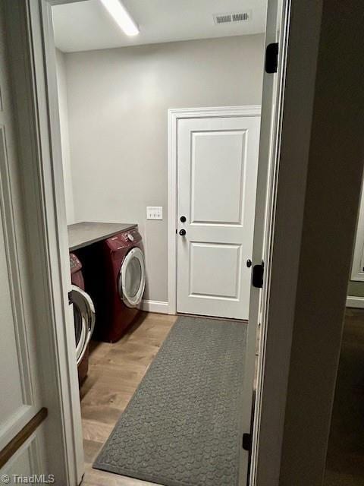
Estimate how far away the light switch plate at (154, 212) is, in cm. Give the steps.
Edges: (146, 213), (162, 213)
True size ≈ 17.8 cm
Apparent size = 162 - 146 = 16 px
Focal length ≈ 270 px
Distance from the camera = focal length · true size / apparent size = 270 · 17.8 / 16 = 300.4 cm
